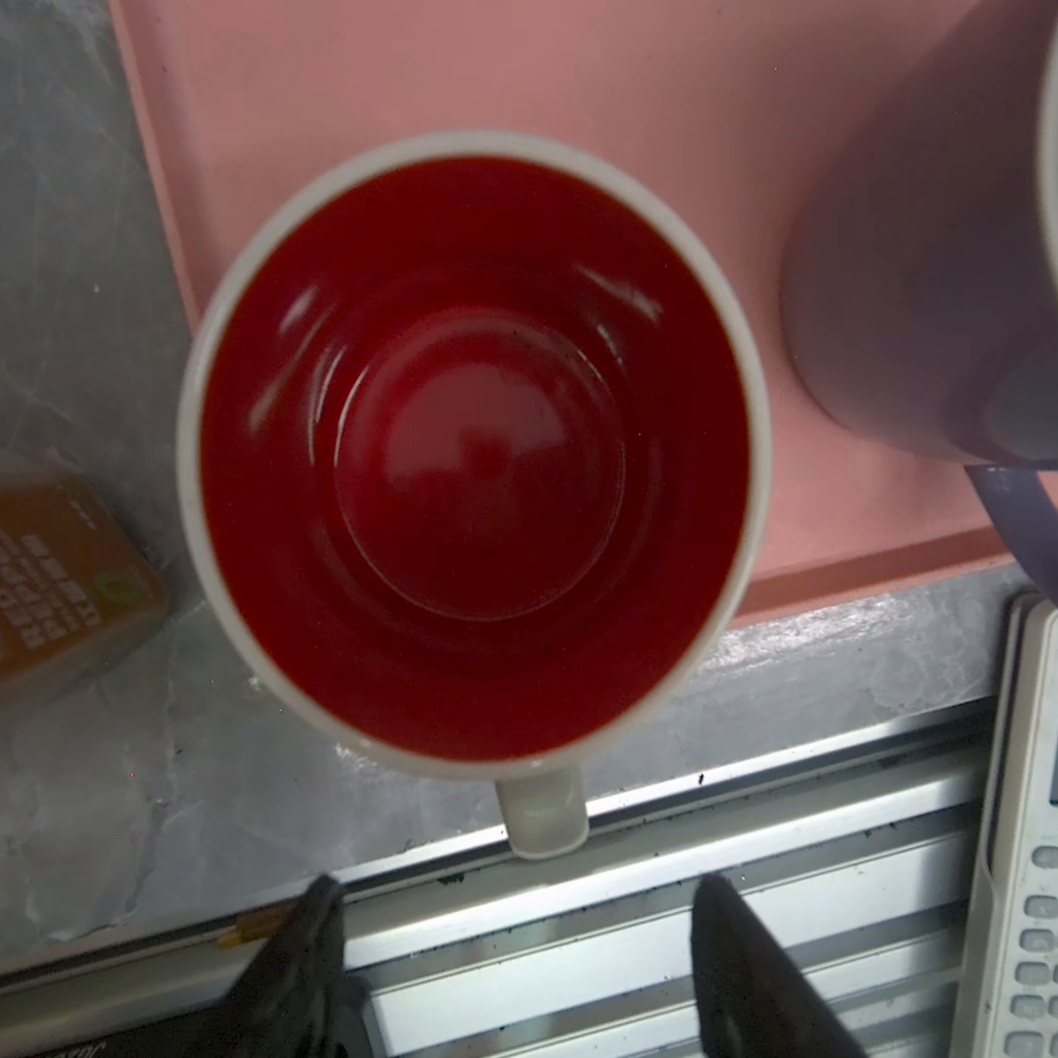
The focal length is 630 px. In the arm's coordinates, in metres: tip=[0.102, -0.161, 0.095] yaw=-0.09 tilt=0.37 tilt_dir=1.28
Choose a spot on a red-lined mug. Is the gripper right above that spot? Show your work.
Red-lined mug: pixel (477, 406)
Where the gripper would land: (505, 842)
Error right in the picture ≈ -0.003 m
Error up in the picture ≈ 0.078 m
Picture right, in the arm's axes = (cos(yaw), sin(yaw)) = (cos(-0.09), sin(-0.09)) = (0.996, -0.090)
Picture up, in the arm's axes = (-sin(yaw), cos(yaw)) = (0.090, 0.996)
Move = error right * picture right + error up * picture up = -0.003 * (0.996, -0.090) + 0.078 * (0.090, 0.996) = (0.004, 0.078) m
Target = tip + move = (0.102, -0.161) + (0.004, 0.078) = (0.106, -0.083) m
Distance to move = sqrt(0.004^2 + 0.078^2) = 0.078 m
Lined up (within 0.02 m)? 0.078 >= 0.02, so no
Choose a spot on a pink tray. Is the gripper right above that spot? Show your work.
Pink tray: pixel (715, 96)
Where the gripper would land: (505, 842)
Error right in the picture ≈ 0.060 m
Error up in the picture ≈ 0.152 m
Picture right, in the arm's axes = (cos(yaw), sin(yaw)) = (cos(-0.09), sin(-0.09)) = (0.996, -0.090)
Picture up, in the arm's axes = (-sin(yaw), cos(yaw)) = (0.090, 0.996)
Move = error right * picture right + error up * picture up = 0.060 * (0.996, -0.090) + 0.152 * (0.090, 0.996) = (0.073, 0.146) m
Target = tip + move = (0.102, -0.161) + (0.073, 0.146) = (0.175, -0.015) m
Distance to move = sqrt(0.073^2 + 0.146^2) = 0.163 m
Lined up (within 0.02 m)? 0.163 >= 0.02, so no
